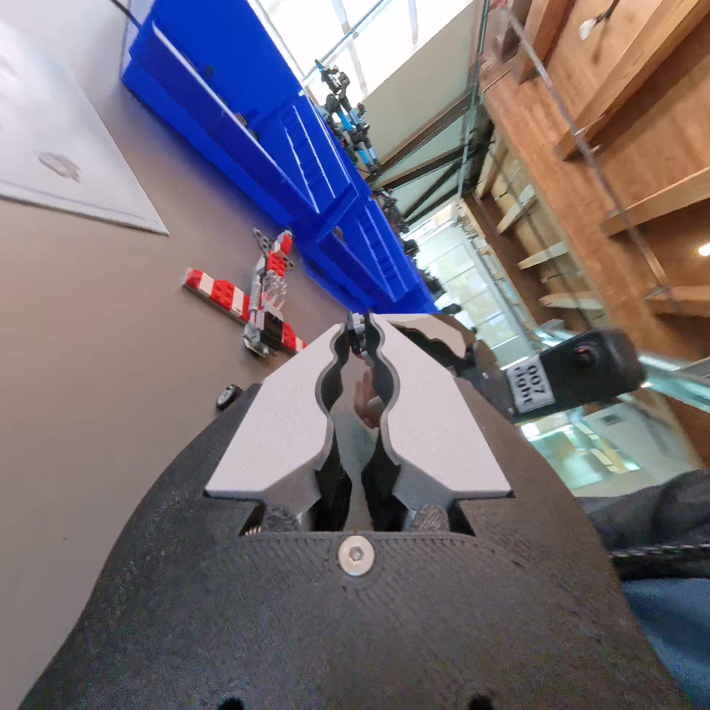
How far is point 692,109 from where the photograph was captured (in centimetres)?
257.0

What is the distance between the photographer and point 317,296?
1.222 feet

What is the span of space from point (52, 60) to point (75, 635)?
0.990 feet

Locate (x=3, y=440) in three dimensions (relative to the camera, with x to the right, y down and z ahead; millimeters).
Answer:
(-107, 26, 90)

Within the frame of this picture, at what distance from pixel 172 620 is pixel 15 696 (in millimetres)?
76

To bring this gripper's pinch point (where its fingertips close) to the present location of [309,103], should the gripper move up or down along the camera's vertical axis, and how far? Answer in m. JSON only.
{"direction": "up", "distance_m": 0.366}

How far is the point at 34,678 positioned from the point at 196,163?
33.9 centimetres

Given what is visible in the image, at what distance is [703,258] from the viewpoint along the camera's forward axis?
322.9 cm

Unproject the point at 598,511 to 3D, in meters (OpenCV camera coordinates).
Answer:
(0.260, 0.168, 0.319)

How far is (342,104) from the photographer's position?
1987mm

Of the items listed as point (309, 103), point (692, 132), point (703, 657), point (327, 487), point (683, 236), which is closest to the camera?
point (327, 487)

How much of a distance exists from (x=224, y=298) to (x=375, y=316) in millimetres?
125

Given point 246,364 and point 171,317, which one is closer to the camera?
point 171,317

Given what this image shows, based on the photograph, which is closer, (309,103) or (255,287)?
(255,287)

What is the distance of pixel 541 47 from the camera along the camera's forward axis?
3.53m

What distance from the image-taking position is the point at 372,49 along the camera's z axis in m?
3.20

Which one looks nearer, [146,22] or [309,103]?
[146,22]

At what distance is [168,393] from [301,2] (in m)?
3.79

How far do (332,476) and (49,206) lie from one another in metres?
0.18

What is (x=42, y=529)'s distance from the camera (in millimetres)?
88

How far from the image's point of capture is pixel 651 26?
7.317 ft

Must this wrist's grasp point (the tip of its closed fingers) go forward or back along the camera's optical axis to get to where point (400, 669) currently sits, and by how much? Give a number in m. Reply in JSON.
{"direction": "back", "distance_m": 0.113}

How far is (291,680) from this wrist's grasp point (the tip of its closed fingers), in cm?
12.8

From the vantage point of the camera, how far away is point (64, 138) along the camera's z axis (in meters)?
0.16

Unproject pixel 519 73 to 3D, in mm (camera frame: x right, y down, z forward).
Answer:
(2152, -3692, 3900)

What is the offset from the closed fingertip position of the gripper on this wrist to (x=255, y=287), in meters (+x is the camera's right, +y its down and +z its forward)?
(-0.075, -0.035, 0.071)

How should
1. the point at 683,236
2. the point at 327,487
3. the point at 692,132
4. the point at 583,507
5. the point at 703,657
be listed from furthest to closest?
the point at 683,236 → the point at 692,132 → the point at 583,507 → the point at 703,657 → the point at 327,487
